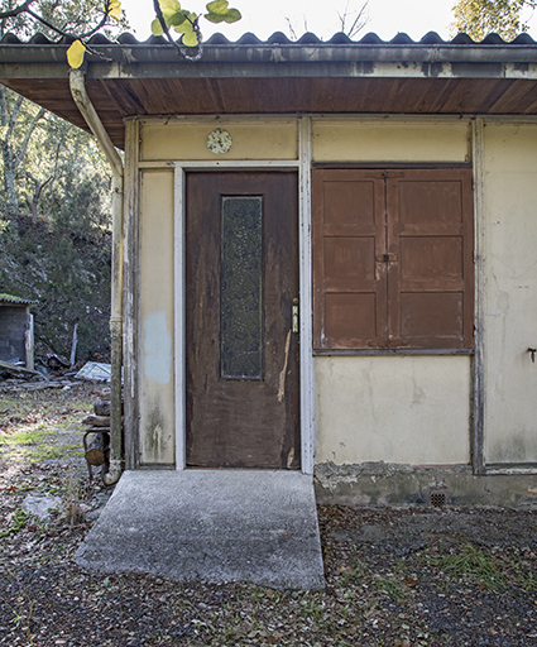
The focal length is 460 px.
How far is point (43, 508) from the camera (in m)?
3.734
